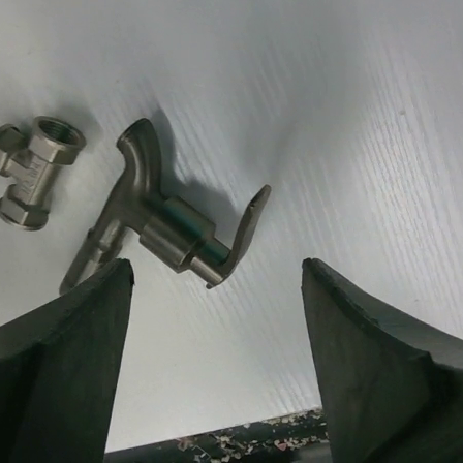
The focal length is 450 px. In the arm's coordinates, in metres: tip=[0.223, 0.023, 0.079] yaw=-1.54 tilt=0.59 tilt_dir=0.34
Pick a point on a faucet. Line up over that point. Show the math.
Faucet: at (175, 229)
Where the gripper would land: (239, 218)
Gap right in the picture ≈ -0.029 m
Gap up in the picture ≈ -0.007 m
Picture right, in the arm's axes = (cos(yaw), sin(yaw)) = (cos(-1.54), sin(-1.54)) = (0.031, -1.000)
Picture up, in the arm's axes = (-sin(yaw), cos(yaw)) = (1.000, 0.031)
Move = gap right × picture right + gap up × picture up = -0.029 × (0.031, -1.000) + (-0.007) × (1.000, 0.031) = (-0.008, 0.029) m
New position = tip + move = (0.223, 0.023) + (-0.008, 0.029) = (0.215, 0.052) m
Length of the move = √((-0.008)² + 0.029²) = 0.030 m
Lined up before moving (within 0.02 m)? 0.030 ≥ 0.02, so no
